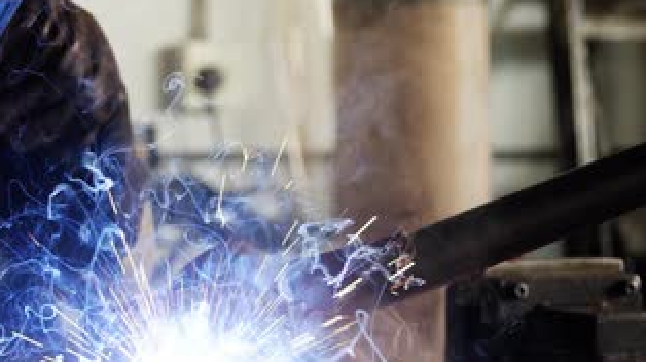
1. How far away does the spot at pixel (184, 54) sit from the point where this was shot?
3325 mm.
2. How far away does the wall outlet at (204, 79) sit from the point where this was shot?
3357 mm.
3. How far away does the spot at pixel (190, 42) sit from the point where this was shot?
3333 mm.
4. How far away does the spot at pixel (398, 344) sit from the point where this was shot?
2506 mm.
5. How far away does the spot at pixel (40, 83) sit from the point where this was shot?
2473 mm.
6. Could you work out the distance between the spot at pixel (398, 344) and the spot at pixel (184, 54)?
939 mm.
